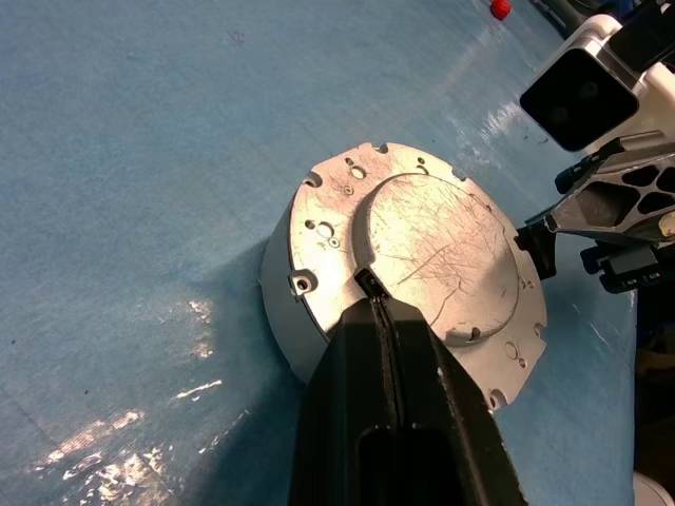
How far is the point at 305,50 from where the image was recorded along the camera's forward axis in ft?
0.795

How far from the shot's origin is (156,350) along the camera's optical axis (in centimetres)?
11.1

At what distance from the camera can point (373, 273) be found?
10.8 centimetres

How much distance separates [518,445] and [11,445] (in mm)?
170

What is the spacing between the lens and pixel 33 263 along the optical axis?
4.22 inches

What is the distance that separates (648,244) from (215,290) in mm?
154

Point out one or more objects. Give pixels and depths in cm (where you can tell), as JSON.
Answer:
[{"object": "lid", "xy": [422, 264], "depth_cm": 11.7}, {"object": "housing", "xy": [276, 305]}]

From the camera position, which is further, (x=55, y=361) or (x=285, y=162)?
(x=285, y=162)

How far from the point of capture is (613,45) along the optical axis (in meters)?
0.144

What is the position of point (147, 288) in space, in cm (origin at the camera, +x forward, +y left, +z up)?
(12.0, 5.6, -0.9)

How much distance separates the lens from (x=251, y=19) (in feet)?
0.740

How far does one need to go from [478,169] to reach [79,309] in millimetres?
257

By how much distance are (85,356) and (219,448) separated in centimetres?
4.1

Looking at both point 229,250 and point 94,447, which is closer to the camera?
point 94,447

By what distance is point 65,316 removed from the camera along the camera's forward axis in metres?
0.105

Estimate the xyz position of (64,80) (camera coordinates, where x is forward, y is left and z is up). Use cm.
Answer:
(14.3, 9.7, 6.3)

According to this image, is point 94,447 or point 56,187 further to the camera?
point 56,187

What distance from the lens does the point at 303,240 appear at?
10.8cm
